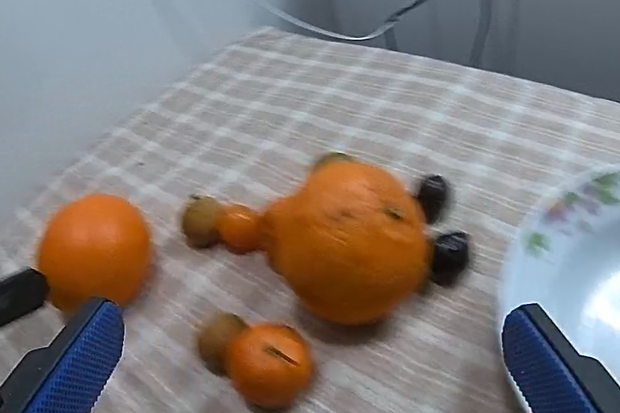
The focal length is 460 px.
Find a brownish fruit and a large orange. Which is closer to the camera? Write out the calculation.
Brownish fruit: pixel (199, 219), depth ≈ 26.6 cm
Large orange: pixel (95, 246), depth ≈ 22.2 cm
Comparison: 22.2 < 26.6
Answer: large orange
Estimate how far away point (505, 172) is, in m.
0.272
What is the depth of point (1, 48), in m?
0.305
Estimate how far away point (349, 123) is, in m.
0.340
